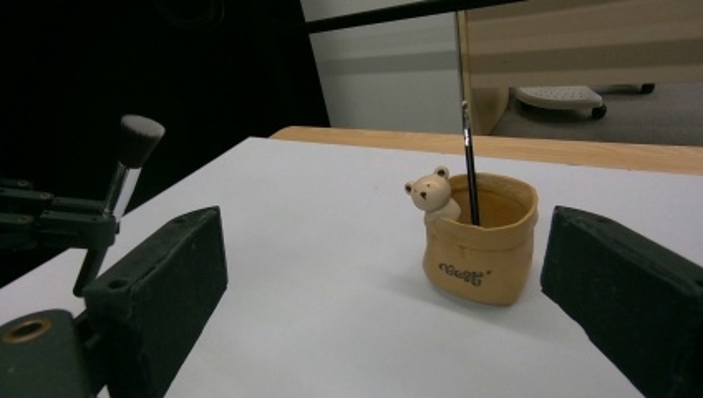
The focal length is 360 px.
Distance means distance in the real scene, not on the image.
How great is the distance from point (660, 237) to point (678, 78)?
3.992ft

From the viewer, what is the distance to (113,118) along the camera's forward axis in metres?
1.190

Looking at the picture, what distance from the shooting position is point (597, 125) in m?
1.602

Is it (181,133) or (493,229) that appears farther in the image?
(181,133)

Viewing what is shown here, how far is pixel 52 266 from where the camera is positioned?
0.470m

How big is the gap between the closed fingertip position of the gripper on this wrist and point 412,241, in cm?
24.7

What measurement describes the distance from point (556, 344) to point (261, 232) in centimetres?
31.0

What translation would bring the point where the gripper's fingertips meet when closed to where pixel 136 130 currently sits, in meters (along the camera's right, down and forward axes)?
(-0.139, -0.048, 0.106)

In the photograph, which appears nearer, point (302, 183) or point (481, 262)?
point (481, 262)

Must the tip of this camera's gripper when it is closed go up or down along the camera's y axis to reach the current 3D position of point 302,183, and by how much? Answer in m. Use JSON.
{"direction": "up", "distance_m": 0.028}

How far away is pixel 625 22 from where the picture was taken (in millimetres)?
1119

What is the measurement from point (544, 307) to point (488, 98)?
5.259ft

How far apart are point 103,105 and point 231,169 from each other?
86.7cm

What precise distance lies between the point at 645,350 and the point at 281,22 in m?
1.670

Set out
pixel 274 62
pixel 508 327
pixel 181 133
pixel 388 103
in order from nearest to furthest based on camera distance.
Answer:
pixel 508 327, pixel 181 133, pixel 274 62, pixel 388 103

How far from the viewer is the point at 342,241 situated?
377 mm

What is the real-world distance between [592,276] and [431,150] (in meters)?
0.468

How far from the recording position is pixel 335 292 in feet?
1.044

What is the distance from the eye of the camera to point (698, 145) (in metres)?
1.321

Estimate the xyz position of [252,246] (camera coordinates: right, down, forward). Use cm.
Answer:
(-11.0, 5.3, 40.6)

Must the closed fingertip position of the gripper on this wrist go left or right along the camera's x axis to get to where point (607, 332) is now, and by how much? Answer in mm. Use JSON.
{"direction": "right", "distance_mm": 47}

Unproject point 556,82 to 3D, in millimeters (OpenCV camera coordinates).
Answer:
(753, -428, 1311)

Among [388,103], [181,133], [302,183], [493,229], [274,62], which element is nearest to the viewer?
[493,229]

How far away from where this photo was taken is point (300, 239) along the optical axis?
39.5 cm

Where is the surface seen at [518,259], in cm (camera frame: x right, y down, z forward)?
(11.4, 4.1, 24.4)

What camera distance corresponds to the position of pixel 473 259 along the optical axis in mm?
247

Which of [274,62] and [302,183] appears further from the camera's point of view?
[274,62]
